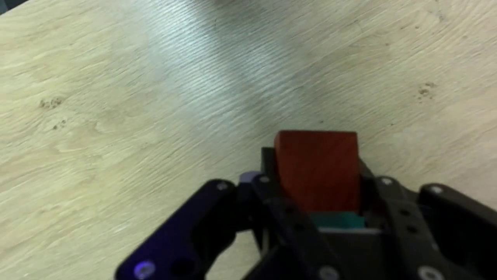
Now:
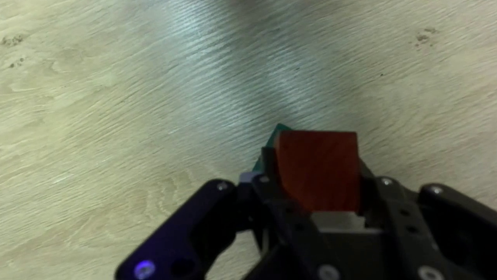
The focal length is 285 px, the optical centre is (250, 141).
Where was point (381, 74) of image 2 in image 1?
[391, 124]
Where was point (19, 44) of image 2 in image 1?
[59, 107]
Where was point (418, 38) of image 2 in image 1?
[420, 92]
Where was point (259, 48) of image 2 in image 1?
[287, 103]
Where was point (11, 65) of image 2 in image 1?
[54, 127]
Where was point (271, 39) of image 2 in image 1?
[297, 95]
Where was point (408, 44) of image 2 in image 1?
[412, 97]
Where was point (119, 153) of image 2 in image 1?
[172, 202]
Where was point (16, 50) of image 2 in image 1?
[56, 113]
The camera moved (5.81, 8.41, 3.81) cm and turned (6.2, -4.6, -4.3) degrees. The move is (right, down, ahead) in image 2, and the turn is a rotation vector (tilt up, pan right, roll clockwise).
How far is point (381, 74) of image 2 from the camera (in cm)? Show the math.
In image 1: (391, 124)
Lens distortion: small
Without the rotation = (391, 124) rotated by (-6.2, 4.6, 4.3) degrees = (421, 167)
Parallax in y = 167 - 74 = 93 px
Pixels from centre = 167 - 141 = 26 px
Depth = (focal length * move down - pixels from centre * move ahead) / parallax = (285 * 8.41 - 26 * 3.81) / 93 = (2396.85 - 99.06) / 93 = 2297.79 / 93 = 24.7 cm
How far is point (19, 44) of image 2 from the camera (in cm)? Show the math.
In image 1: (59, 107)
Lens distortion: small
Without the rotation = (59, 107) rotated by (-6.2, 4.6, 4.3) degrees = (94, 126)
Parallax in y = 126 - 44 = 82 px
Pixels from centre = 126 - 141 = -15 px
Depth = (focal length * move down - pixels from centre * move ahead) / parallax = (285 * 8.41 - (-15) * 3.81) / 82 = (2396.85 - (-57.15)) / 82 = 2454 / 82 = 29.9 cm
